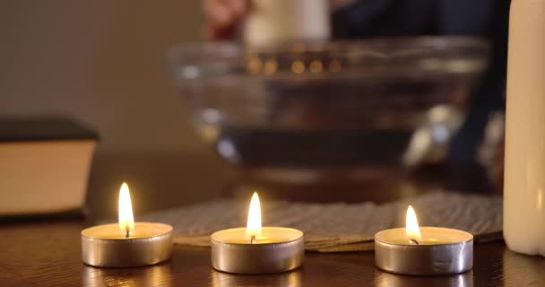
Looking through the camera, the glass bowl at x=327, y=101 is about 88.7 centimeters away.
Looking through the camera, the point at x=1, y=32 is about 114.0 centimeters away.
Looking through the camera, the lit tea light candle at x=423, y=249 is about 49.9 centimeters away.
